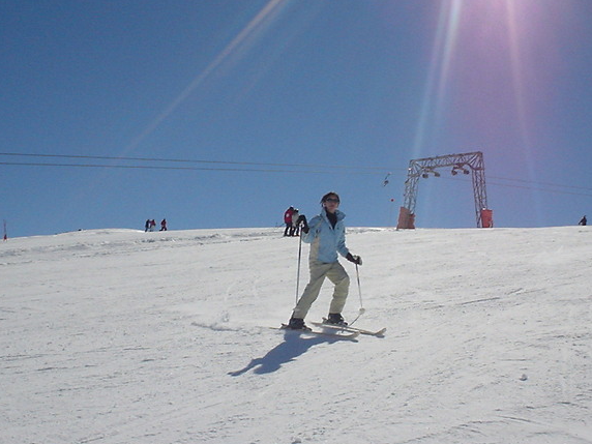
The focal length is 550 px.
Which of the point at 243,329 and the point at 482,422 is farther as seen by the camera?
the point at 243,329

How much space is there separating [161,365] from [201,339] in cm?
111

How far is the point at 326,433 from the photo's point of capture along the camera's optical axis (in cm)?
388

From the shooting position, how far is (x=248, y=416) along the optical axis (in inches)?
168

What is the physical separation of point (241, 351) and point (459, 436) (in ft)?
10.0

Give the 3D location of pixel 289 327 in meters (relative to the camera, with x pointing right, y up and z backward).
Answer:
(-0.09, -1.38, -7.22)

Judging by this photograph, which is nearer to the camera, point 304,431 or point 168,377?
point 304,431

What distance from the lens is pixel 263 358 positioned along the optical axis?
590 centimetres

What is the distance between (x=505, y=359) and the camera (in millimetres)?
5163

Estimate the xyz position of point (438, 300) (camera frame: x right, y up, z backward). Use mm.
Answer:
(2172, -1206, -8460)

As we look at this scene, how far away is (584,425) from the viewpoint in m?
3.69

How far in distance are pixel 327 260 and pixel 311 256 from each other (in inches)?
11.7

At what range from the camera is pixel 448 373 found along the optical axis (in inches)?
194

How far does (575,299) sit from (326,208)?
11.6 feet

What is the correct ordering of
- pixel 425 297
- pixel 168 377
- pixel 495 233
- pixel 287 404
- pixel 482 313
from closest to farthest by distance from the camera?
pixel 287 404
pixel 168 377
pixel 482 313
pixel 425 297
pixel 495 233

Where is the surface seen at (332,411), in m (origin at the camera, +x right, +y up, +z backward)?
(0.28, -1.46, -4.26)

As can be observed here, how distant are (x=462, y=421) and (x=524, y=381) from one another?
0.98m

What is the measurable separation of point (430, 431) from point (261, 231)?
25.7 metres

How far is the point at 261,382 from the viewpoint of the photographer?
16.7ft

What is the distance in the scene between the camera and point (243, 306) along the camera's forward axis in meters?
9.12

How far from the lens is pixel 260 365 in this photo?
5.63 m

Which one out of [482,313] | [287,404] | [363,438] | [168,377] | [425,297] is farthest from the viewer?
[425,297]

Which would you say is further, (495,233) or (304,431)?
(495,233)
